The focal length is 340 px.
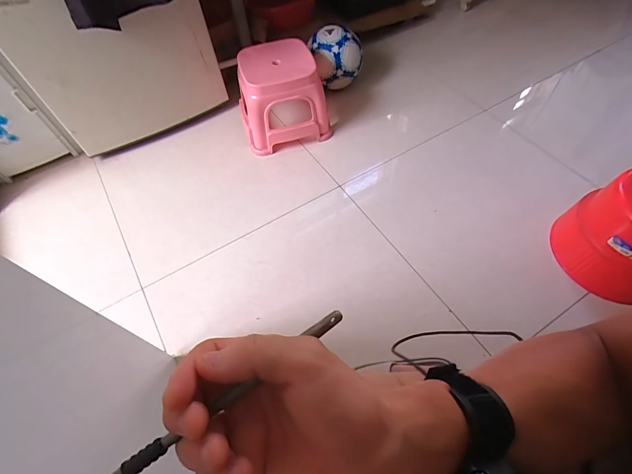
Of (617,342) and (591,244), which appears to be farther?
(591,244)

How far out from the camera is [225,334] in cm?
79.1

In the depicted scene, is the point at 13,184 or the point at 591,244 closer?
the point at 591,244

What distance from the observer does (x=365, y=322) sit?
787mm

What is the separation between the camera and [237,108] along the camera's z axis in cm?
111.4

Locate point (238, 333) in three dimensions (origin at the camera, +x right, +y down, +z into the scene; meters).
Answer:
(-0.179, 0.221, 0.787)

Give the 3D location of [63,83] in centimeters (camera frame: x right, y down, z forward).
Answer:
(-64.7, -39.2, 87.6)

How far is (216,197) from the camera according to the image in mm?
994

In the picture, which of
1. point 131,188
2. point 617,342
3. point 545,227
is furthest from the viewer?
point 131,188

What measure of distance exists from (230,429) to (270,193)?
85.4 cm

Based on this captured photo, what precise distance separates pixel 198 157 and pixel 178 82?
0.22m

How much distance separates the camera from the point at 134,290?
2.806 ft

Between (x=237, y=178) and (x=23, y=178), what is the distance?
0.67 metres

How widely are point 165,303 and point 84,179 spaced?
1.754 feet

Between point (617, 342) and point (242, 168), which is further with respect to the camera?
point (242, 168)

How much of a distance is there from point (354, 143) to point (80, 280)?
0.84m

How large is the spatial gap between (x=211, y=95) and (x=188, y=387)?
3.625 feet

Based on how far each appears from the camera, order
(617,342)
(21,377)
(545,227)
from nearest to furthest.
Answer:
(617,342) < (21,377) < (545,227)

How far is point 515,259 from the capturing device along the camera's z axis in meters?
0.88

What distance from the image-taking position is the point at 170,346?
2.565 feet

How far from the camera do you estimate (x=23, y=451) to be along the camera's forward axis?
0.41 meters

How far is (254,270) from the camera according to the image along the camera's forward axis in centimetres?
86.2

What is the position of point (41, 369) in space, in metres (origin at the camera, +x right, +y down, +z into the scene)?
(-0.353, 0.170, 0.441)
